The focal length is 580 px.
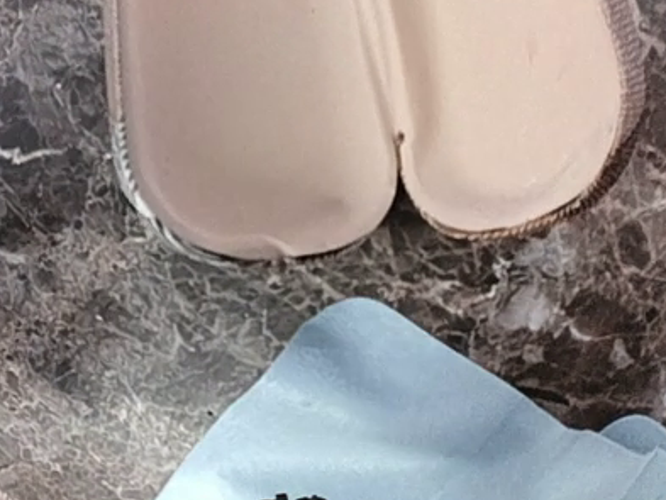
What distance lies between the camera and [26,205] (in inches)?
6.40

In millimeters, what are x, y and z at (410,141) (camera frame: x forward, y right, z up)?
(124, 17, 23)

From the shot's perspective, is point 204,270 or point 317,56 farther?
point 204,270

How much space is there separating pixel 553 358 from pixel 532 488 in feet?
0.10

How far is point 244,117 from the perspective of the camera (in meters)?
0.11

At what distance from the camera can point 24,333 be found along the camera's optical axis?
160 mm

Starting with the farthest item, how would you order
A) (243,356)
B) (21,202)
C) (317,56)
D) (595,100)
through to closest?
(21,202)
(243,356)
(317,56)
(595,100)

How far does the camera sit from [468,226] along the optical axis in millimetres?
110

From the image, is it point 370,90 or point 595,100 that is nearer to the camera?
point 595,100

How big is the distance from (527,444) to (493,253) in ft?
0.14

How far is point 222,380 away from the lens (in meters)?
0.14

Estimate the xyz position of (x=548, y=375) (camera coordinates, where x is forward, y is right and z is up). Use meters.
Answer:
(0.124, 0.049, -0.028)

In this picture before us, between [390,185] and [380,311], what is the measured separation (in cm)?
3.0

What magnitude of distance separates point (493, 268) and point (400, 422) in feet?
0.13

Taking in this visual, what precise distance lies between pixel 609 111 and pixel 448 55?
0.169 feet

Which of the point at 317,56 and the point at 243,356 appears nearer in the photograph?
the point at 317,56

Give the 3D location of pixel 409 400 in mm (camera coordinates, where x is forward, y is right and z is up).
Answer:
(128, 17, -34)

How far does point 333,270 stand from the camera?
0.14 m

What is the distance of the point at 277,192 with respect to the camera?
108mm

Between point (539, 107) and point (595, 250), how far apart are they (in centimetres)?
3.9

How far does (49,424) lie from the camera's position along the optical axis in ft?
0.51

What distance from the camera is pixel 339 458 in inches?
5.22

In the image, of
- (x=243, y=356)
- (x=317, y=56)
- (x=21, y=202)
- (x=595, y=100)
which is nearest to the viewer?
(x=595, y=100)
